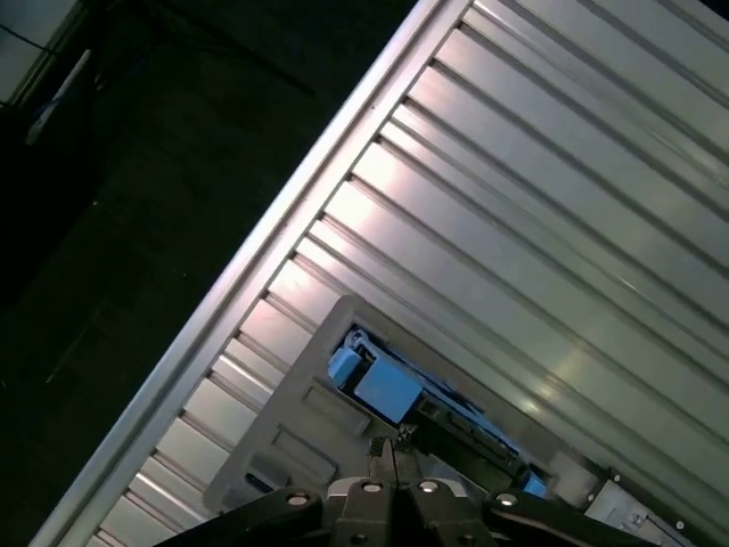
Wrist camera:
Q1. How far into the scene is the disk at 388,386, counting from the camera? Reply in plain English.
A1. Approximately 0.213 m.

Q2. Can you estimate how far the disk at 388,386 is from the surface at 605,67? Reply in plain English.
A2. About 0.340 m apart.

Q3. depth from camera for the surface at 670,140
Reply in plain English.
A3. I'd say 0.376 m.

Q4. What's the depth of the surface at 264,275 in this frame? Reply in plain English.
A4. The depth is 0.372 m.

